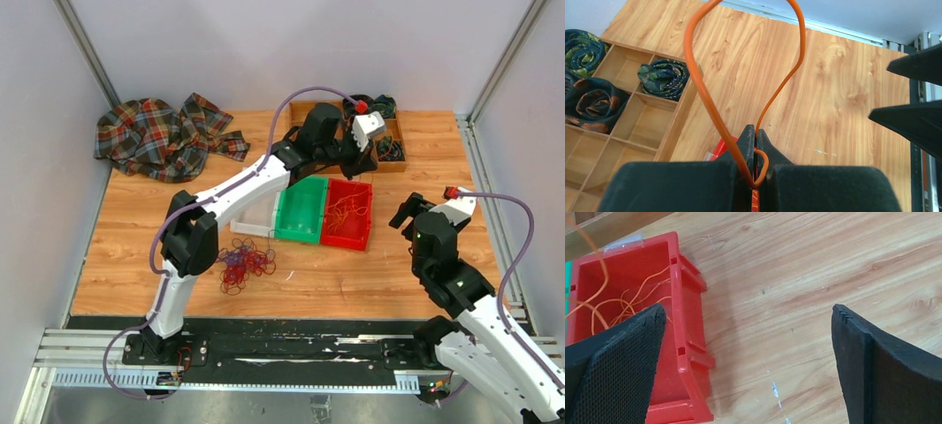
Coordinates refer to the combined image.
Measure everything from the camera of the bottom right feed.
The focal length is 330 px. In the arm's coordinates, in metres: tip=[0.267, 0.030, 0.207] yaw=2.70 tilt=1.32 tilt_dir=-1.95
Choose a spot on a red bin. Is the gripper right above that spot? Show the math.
Red bin: at (686, 288)
Where the gripper would land: (804, 375)
Offset right in the picture ~ -0.107 m
Offset up in the picture ~ 0.080 m
Picture right, in the arm's axes = (cos(yaw), sin(yaw)) = (cos(2.70), sin(2.70)) = (-0.904, 0.427)
Picture up, in the arm's axes = (-sin(yaw), cos(yaw)) = (-0.427, -0.904)
Move = offset right * picture right + offset up * picture up = -0.107 * (-0.904, 0.427) + 0.080 * (-0.427, -0.904) = (0.063, -0.118) m
New position = tip + move = (0.267, 0.030) + (0.063, -0.118) = (0.330, -0.088) m
Distance to move = sqrt(0.063**2 + (-0.118)**2) = 0.134 m
Lined up (within 0.02 m)? 0.134 >= 0.02, so no
